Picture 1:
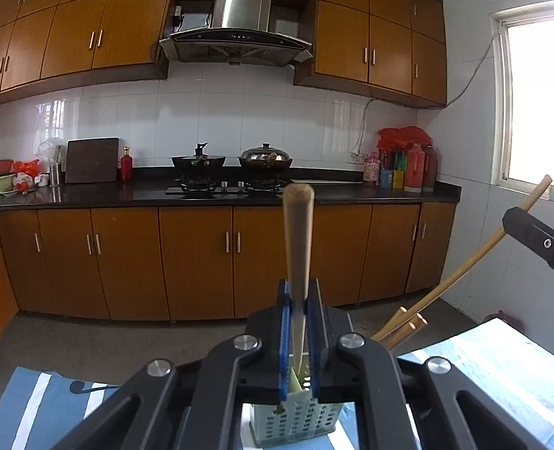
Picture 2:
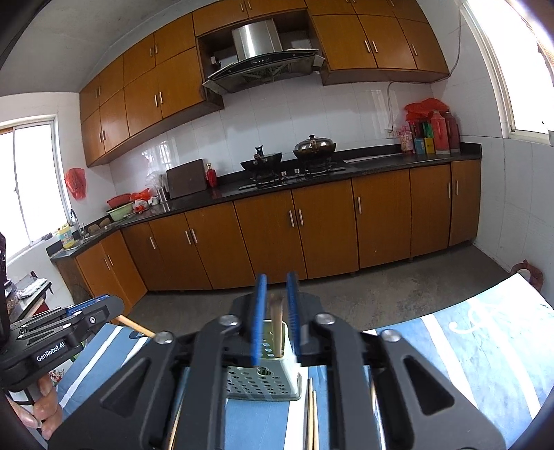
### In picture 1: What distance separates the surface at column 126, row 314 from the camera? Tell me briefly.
Maybe 140 centimetres.

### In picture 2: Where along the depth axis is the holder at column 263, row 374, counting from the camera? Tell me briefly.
Close to 22 centimetres.

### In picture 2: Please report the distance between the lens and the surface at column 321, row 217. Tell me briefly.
That's 133 centimetres.

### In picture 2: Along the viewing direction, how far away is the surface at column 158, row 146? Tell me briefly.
Maybe 184 centimetres.

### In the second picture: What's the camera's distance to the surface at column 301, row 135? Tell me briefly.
169 centimetres from the camera.

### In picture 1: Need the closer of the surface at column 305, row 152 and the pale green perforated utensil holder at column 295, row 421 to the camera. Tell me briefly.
The pale green perforated utensil holder at column 295, row 421, by the look of it.

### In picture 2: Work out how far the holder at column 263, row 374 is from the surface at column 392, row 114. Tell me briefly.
Around 204 centimetres.

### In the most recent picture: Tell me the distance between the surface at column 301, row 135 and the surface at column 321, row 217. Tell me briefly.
About 80 centimetres, straight-line.

